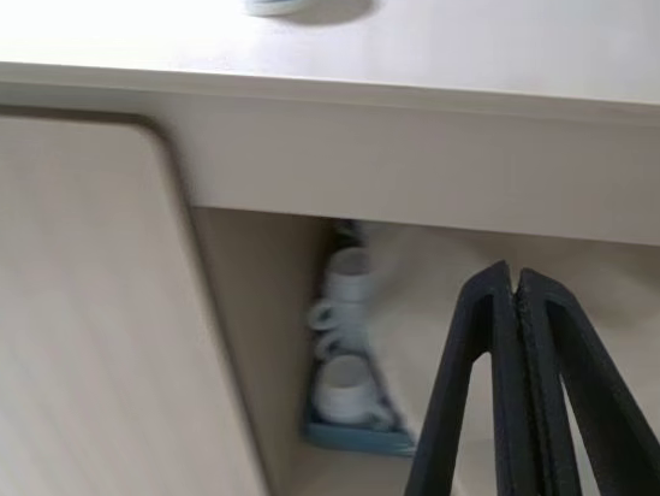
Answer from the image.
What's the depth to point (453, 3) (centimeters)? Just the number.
55.9
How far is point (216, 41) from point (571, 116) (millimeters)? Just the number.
234
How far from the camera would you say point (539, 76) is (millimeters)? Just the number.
466
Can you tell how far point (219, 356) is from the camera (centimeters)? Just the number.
66.0
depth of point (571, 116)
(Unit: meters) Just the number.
0.449
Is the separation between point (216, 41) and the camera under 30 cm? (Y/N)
N
